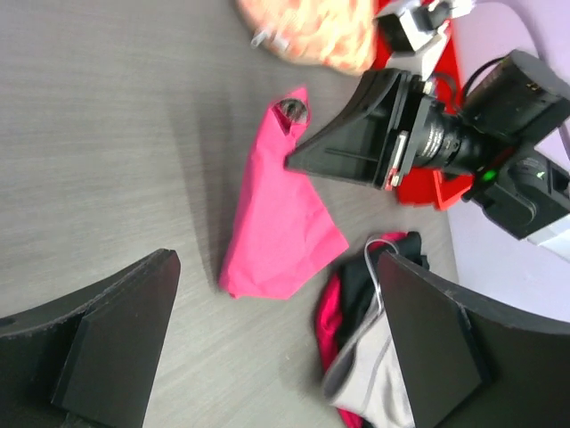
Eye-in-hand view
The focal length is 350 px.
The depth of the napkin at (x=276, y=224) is 0.311m.
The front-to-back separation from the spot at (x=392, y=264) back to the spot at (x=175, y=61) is 0.180m.
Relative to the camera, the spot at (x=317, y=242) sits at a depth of 0.330m.
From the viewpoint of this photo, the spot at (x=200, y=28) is 0.339m away.
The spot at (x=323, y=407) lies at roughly 0.417m from the camera.
